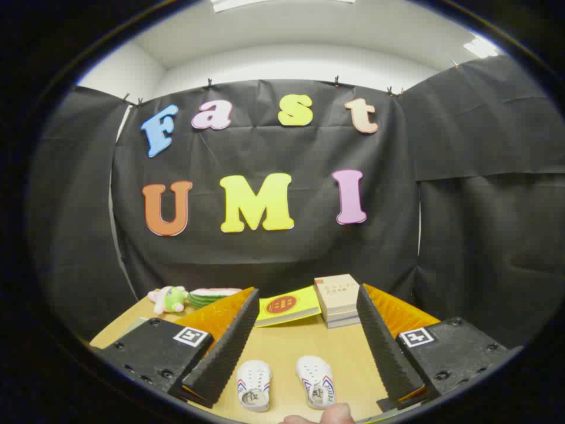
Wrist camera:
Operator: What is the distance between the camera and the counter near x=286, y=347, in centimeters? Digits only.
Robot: 48.9
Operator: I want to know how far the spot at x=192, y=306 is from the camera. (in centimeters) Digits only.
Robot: 65.8
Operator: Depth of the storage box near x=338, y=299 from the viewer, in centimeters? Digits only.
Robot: 60.2
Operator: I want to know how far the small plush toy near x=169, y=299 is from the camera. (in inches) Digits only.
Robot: 25.5
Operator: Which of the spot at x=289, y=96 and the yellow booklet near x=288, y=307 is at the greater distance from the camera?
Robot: spot at x=289, y=96
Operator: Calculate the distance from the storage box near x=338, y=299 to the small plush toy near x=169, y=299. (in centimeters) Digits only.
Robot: 70.2
